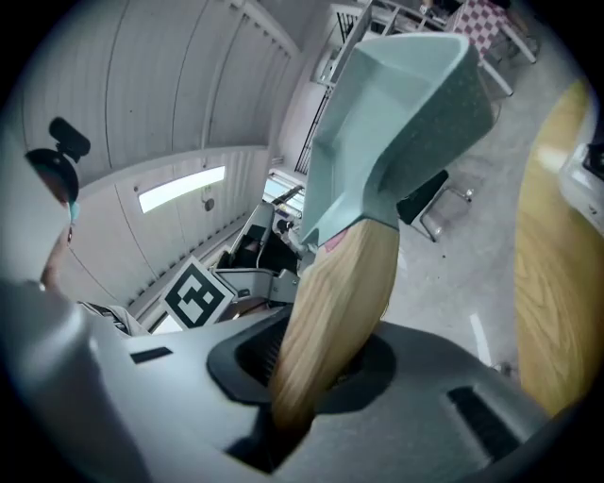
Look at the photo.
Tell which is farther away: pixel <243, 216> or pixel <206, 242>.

pixel <243, 216>

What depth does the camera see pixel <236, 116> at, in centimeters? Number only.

171

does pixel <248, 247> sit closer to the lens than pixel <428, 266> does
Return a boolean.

true

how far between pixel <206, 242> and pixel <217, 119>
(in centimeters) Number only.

230

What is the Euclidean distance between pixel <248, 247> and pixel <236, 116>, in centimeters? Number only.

266

